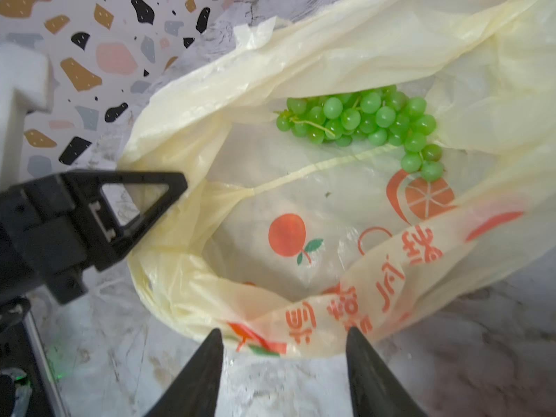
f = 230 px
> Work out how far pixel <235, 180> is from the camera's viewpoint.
0.297 meters
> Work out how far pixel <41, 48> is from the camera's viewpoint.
0.362 meters
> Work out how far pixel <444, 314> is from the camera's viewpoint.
0.190 meters
